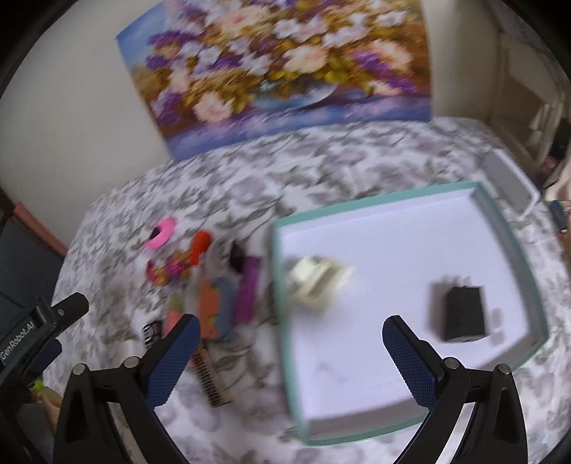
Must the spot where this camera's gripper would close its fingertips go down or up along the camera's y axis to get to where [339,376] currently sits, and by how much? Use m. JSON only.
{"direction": "down", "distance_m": 0.078}

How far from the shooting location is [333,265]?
0.200 meters

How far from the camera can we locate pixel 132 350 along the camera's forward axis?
21.2cm

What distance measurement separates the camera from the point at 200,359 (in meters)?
0.199

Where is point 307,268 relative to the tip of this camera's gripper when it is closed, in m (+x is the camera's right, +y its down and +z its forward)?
(0.015, -0.020, 0.079)

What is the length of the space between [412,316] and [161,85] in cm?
56.7

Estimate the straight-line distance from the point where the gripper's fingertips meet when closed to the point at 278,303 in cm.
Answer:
7.2

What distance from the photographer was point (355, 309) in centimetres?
20.3

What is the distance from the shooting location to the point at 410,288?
197 millimetres

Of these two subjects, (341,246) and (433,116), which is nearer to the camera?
(341,246)

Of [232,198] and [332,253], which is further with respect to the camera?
[232,198]

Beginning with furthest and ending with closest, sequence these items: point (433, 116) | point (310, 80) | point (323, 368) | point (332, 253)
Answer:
point (433, 116), point (310, 80), point (332, 253), point (323, 368)

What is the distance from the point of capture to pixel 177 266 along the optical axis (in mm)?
250

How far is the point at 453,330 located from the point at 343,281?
0.113 metres

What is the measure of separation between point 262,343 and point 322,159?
0.276 m

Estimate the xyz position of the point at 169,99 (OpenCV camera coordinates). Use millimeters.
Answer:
(-249, -316, 324)

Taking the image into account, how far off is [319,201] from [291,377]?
211mm

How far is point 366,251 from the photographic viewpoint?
0.751 ft

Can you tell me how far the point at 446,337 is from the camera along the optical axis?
153 mm

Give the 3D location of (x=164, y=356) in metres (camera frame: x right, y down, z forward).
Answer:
(-0.049, 0.041, 0.069)

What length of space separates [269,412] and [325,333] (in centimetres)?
9.9

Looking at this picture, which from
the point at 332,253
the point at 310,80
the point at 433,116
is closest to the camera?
the point at 332,253

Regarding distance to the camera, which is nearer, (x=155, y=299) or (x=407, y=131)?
(x=155, y=299)

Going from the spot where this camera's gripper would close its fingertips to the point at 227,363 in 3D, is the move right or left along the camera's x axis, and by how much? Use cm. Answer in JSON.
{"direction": "left", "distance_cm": 6.7}

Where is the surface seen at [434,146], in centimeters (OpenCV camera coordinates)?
(25.2, -18.4, 28.9)

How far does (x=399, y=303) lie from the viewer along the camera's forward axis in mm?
193

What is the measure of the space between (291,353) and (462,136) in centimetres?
48.2
